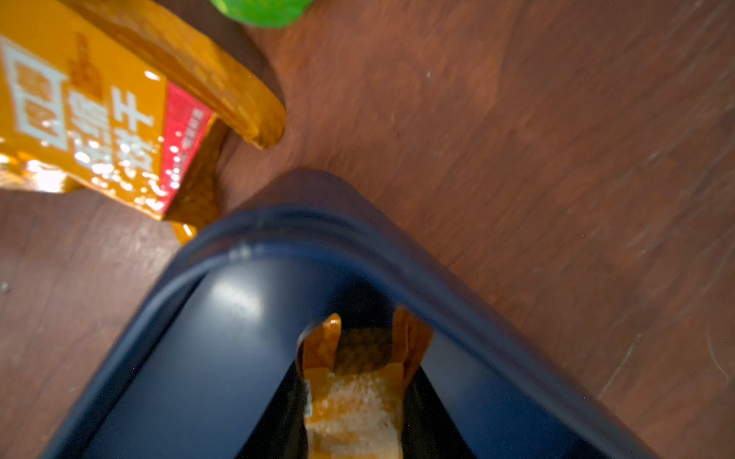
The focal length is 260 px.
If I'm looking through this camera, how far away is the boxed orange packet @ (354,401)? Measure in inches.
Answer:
approximately 2.9 in
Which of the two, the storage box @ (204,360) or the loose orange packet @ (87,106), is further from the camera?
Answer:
the storage box
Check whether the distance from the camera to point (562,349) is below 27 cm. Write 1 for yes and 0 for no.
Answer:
1
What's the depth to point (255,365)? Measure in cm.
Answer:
approximately 10.2 cm
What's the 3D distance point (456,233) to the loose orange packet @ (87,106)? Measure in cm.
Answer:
approximately 10.8 cm
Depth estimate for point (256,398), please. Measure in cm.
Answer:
approximately 10.6 cm
